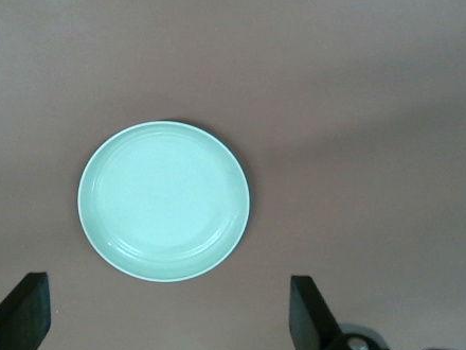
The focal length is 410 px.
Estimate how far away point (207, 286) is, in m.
0.527
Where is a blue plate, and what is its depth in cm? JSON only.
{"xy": [163, 196], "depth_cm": 49.3}
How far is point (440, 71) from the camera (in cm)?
46.7
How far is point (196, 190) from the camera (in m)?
0.492
